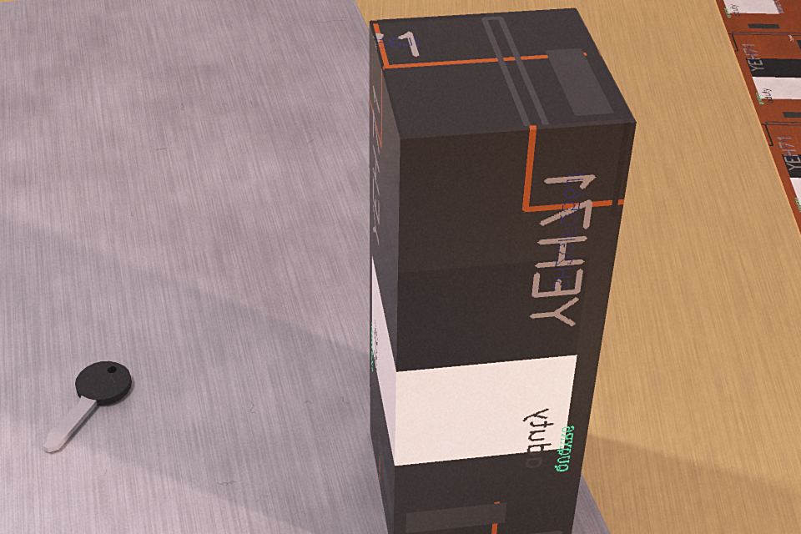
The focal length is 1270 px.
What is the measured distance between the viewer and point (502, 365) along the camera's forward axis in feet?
1.331

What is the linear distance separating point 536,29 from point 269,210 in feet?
0.862

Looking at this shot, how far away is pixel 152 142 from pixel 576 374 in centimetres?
33.4

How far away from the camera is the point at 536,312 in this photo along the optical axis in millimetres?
393

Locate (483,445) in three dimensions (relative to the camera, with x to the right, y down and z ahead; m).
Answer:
(0.028, 0.060, 0.429)

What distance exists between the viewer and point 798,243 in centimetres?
61.4

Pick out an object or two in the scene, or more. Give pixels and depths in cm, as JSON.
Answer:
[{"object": "key", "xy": [91, 395], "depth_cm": 52.2}]

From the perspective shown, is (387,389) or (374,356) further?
(374,356)

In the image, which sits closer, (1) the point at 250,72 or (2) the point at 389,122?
(2) the point at 389,122

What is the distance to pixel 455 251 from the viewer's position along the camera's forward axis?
0.372 meters

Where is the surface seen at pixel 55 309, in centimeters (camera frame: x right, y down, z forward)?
(-15.4, 1.9, 56.7)

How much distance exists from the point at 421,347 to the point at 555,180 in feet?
0.233

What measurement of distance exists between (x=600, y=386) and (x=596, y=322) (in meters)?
0.143

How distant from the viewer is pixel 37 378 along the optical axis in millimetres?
534

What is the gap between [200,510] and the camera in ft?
1.577

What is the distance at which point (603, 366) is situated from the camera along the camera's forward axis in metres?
0.547

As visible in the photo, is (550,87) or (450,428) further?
(450,428)

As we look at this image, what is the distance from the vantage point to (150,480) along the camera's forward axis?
49.2cm
